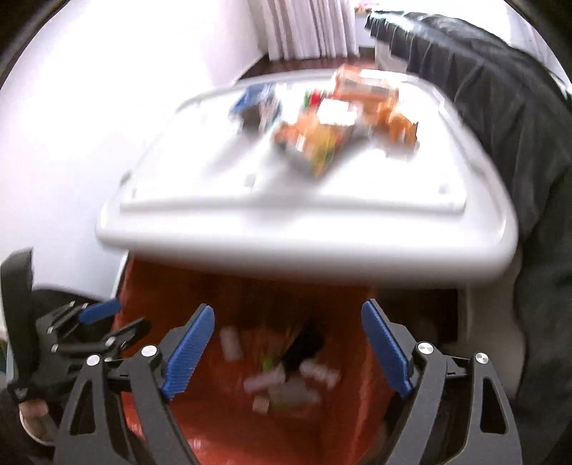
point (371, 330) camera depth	3.9 in
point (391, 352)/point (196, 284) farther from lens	Point (196, 284)
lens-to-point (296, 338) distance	18.0 in
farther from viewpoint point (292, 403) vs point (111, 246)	Point (292, 403)
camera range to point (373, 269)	6.9 in
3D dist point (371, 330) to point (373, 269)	3.4 in
